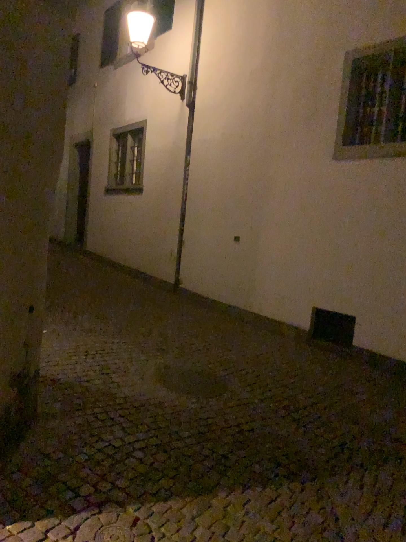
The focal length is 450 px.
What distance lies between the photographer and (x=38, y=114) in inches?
110

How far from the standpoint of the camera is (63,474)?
2.66 meters

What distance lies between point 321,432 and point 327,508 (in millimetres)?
962

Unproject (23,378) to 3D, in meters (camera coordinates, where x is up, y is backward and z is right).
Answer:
(-0.76, -3.03, -1.20)

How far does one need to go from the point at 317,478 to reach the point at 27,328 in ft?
7.08

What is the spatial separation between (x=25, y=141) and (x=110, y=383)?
226 cm

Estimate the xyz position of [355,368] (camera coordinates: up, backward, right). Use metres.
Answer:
(-1.13, -4.95, 1.68)

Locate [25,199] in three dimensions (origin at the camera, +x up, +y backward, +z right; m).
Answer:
(0.41, -2.80, -1.10)

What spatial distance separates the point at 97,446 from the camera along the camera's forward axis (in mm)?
2998

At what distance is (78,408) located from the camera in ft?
11.5

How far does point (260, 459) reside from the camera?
123 inches

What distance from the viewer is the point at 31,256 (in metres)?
2.92

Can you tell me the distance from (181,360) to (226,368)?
493mm

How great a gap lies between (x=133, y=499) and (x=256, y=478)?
2.68ft

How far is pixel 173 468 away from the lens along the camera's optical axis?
9.41 feet

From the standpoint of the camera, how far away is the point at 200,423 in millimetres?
3525

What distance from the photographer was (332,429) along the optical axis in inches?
144
